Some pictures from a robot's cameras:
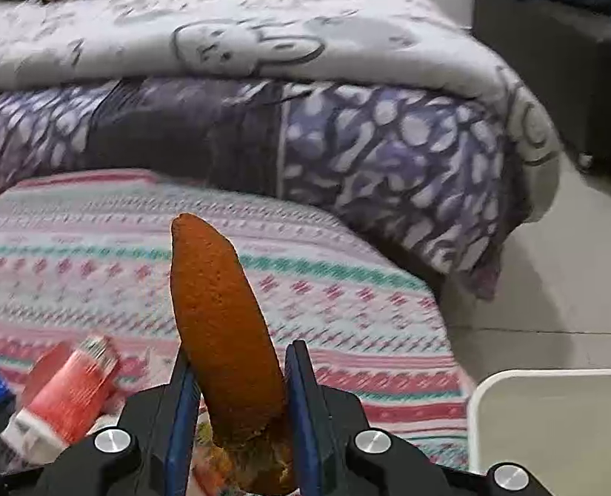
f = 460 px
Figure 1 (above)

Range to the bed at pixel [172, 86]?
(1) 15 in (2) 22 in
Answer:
(2)
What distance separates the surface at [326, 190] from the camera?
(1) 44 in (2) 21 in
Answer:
(2)
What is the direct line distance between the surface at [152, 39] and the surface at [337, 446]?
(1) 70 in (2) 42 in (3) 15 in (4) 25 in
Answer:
(4)
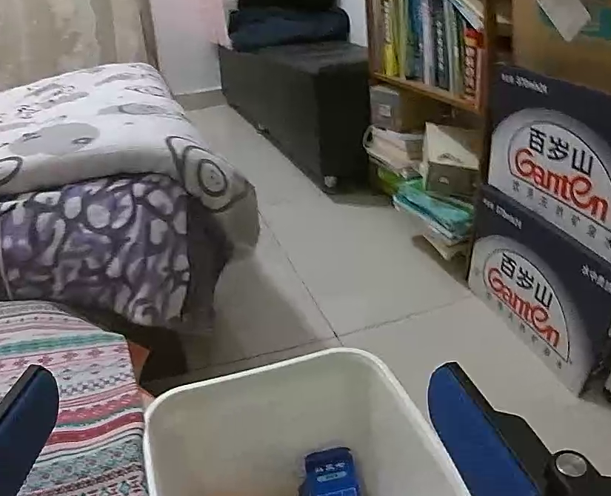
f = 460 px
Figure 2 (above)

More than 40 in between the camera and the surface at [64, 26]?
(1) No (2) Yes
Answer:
(2)
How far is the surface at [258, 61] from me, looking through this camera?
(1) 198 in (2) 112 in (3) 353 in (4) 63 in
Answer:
(4)
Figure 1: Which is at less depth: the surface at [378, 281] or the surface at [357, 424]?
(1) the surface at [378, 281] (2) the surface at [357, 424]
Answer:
(2)
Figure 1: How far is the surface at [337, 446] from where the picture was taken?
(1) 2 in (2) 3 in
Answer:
(2)
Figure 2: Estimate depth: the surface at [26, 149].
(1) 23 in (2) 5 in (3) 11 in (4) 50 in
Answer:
(1)
